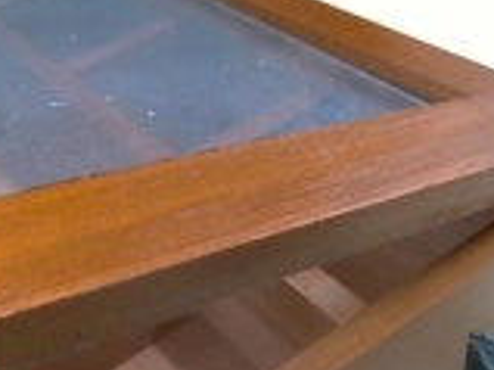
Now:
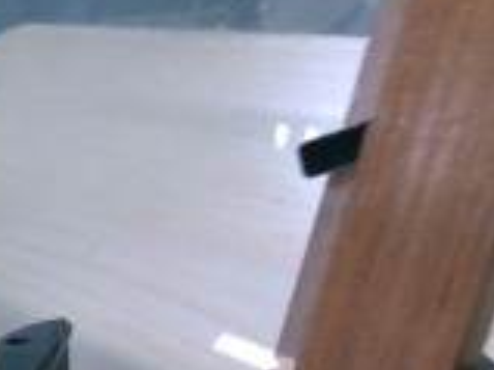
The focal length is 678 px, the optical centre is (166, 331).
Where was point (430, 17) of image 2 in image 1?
out of view
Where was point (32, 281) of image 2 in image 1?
out of view
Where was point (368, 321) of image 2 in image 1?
out of view
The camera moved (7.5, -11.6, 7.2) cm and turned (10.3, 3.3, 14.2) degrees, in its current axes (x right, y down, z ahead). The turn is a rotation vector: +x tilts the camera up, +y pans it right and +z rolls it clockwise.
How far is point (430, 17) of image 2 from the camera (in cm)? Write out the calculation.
Match in image 1: out of view, so can't triangulate
Depth ≈ 7.2 cm
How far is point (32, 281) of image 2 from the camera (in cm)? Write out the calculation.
Match in image 1: out of view, so can't triangulate
Depth ≈ 13.4 cm
